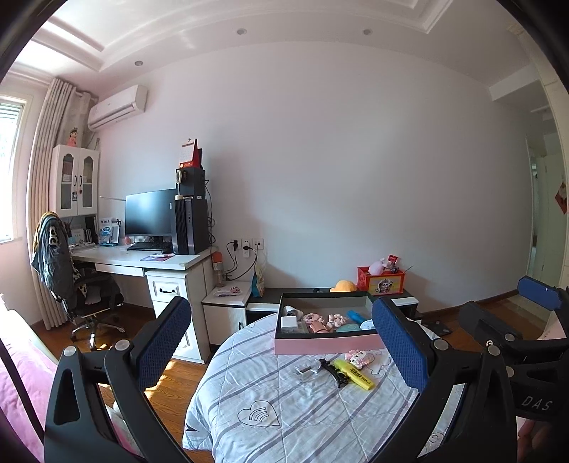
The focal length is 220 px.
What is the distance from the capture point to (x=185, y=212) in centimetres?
131.1

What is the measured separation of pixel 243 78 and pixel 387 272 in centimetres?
195.5

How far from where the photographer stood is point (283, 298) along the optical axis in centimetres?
65.7

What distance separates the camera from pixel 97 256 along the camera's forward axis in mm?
1258

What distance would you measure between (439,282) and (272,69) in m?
2.41

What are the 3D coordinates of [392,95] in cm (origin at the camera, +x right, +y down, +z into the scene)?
(98.9, -122.4, 145.0)

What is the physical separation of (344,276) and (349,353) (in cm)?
127.8

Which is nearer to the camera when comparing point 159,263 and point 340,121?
point 159,263

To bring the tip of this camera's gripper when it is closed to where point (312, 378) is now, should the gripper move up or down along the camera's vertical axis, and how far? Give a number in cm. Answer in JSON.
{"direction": "down", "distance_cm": 24.4}

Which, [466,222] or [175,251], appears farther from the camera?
[466,222]

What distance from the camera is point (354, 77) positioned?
1.46m

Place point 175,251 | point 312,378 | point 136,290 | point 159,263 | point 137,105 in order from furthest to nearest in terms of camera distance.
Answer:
point 136,290, point 137,105, point 175,251, point 159,263, point 312,378

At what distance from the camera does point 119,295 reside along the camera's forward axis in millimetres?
1411

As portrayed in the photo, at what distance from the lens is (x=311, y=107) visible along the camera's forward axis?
1519mm

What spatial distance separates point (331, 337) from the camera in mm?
432

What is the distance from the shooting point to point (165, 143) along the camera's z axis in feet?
5.31

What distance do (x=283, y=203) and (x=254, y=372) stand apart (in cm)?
133.0

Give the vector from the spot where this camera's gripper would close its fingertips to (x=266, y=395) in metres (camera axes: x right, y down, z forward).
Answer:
(-0.023, 0.250, 0.183)

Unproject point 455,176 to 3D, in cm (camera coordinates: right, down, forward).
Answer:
(161.2, -53.1, 148.0)

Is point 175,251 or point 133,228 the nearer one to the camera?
point 175,251

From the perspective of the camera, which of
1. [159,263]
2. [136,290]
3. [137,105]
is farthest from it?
[136,290]

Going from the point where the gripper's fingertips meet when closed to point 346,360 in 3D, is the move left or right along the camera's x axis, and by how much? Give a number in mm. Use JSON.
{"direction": "right", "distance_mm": 142}

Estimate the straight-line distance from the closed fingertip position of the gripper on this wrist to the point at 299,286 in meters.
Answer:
1.58

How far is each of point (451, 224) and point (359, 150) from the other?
108.8 centimetres

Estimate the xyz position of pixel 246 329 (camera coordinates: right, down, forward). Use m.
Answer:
(-0.089, 0.257, 0.549)

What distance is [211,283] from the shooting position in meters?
1.50

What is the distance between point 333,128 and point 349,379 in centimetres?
164.1
